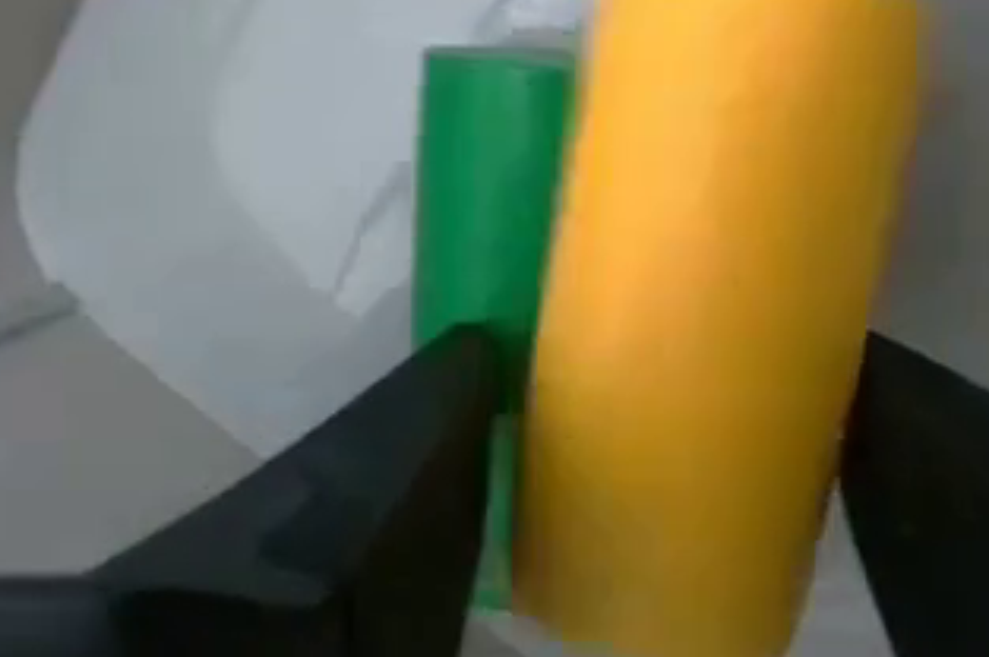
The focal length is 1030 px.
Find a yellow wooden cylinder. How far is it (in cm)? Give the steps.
Location: (718, 292)
Edges: (543, 283), (861, 339)
Apparent size = sqrt((861 - 543)^2 + (339 - 283)^2) = 323 px
Real size ≈ 2.9 cm
Depth = focal length * real size / apparent size = 1030 * 2.9 / 323 = 9.2 cm
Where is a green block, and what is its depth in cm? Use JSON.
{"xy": [485, 232], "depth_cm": 10.8}
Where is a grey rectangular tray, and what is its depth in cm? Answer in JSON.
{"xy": [311, 42], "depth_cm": 13.3}
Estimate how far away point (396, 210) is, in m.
0.135
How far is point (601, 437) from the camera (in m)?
0.089
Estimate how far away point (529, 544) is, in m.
0.095
